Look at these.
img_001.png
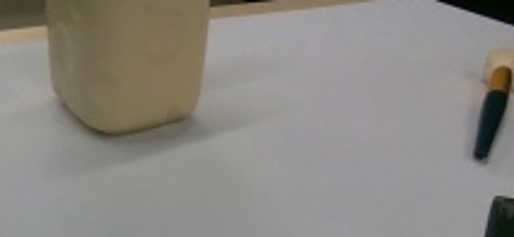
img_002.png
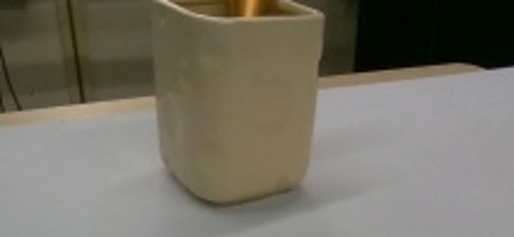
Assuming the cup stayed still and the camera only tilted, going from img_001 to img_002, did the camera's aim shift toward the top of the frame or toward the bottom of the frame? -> Toward the top of the frame.
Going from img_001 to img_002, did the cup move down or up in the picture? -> Down.
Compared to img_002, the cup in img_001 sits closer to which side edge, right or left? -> Left.
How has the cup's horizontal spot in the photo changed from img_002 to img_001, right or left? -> Left.
